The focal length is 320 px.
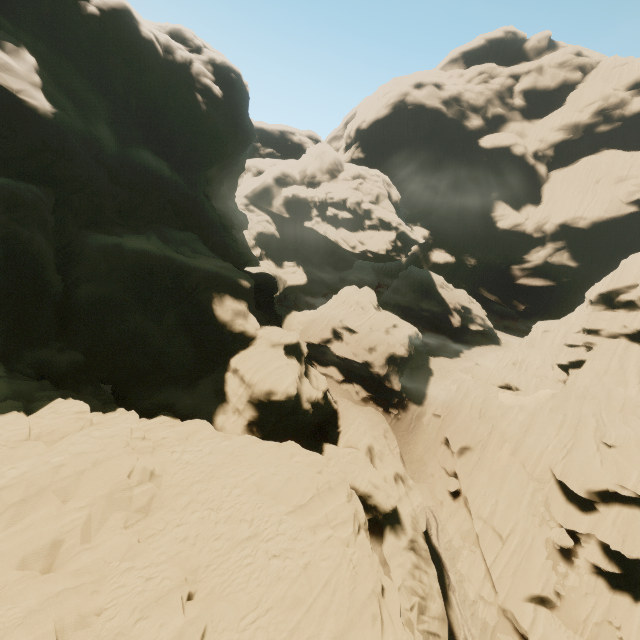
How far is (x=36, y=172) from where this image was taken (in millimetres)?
22969

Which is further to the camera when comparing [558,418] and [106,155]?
[558,418]

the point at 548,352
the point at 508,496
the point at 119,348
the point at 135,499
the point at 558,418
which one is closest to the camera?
the point at 135,499

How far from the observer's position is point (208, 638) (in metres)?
11.1

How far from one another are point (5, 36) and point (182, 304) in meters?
21.4

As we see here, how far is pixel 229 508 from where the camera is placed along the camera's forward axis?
15.4 metres

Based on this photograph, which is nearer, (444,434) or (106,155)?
(106,155)

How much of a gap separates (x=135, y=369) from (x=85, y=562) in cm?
1400

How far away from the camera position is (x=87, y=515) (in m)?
13.0

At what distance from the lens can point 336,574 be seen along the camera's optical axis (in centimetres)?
1423

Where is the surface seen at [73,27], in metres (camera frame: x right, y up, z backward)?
(-21.62, 25.65, -28.06)

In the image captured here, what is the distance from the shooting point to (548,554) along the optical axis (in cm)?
2455

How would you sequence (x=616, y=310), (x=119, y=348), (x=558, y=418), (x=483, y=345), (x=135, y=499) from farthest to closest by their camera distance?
(x=483, y=345), (x=616, y=310), (x=558, y=418), (x=119, y=348), (x=135, y=499)

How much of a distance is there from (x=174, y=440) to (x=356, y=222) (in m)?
52.5

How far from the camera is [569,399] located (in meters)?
34.4

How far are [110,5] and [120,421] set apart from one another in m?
38.6

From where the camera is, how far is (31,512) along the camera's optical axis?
1223cm

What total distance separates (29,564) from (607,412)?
138 ft

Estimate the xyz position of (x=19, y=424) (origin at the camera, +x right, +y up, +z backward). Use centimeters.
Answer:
(-1373, -478, -1462)

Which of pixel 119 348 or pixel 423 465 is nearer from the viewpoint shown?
pixel 119 348

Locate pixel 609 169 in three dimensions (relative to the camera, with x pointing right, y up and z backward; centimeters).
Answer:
(6395, 3325, -7069)

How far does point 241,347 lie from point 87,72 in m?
28.4

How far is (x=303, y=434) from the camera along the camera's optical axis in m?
32.4
